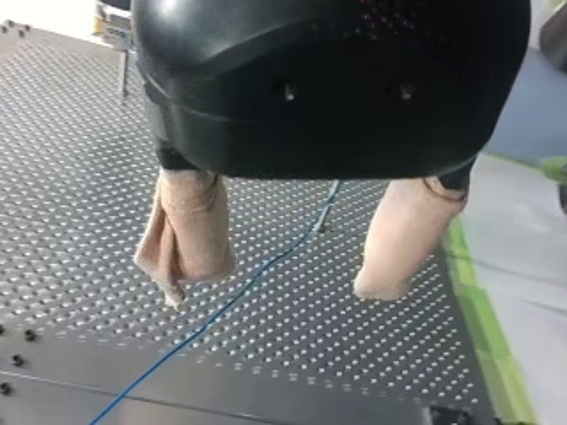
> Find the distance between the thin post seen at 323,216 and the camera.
78.6 centimeters
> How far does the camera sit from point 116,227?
67.0 centimeters
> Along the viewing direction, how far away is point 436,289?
75.5 centimeters
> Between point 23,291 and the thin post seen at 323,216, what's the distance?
40.8 centimeters
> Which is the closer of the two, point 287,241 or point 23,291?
point 23,291
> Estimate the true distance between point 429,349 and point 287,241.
23.0 centimeters
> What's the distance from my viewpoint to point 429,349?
66.1 centimeters
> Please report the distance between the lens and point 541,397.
65.1 centimeters
